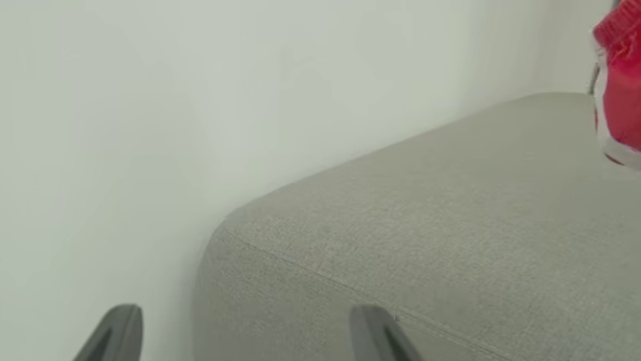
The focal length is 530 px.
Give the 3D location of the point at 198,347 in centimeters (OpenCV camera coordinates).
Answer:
(-15.4, 21.4, 64.8)

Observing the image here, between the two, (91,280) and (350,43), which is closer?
(91,280)

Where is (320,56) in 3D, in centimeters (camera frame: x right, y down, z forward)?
(-0.1, -16.7, 75.8)

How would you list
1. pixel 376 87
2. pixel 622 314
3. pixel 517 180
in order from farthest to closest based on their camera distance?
1. pixel 376 87
2. pixel 517 180
3. pixel 622 314

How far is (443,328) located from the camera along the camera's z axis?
0.444 m

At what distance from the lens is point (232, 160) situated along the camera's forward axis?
68.2 centimetres

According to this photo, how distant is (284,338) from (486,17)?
0.815 m

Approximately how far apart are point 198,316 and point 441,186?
32.9cm

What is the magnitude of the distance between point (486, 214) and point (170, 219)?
1.172 feet

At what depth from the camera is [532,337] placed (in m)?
0.422

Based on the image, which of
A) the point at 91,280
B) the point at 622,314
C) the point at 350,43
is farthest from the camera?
the point at 350,43

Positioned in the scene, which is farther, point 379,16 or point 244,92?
point 379,16

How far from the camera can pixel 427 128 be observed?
3.467 ft

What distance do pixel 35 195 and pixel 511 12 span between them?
39.90 inches

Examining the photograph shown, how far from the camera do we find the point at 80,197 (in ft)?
1.744

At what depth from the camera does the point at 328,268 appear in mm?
517

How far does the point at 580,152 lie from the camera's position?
0.792 meters

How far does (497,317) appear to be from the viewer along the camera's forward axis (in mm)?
440

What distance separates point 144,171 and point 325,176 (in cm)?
24.7

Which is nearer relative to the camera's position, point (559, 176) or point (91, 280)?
point (91, 280)

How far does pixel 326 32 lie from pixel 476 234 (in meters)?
0.364

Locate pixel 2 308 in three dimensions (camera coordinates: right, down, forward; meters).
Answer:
(-0.322, 0.129, 0.494)

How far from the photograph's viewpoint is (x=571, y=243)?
520mm
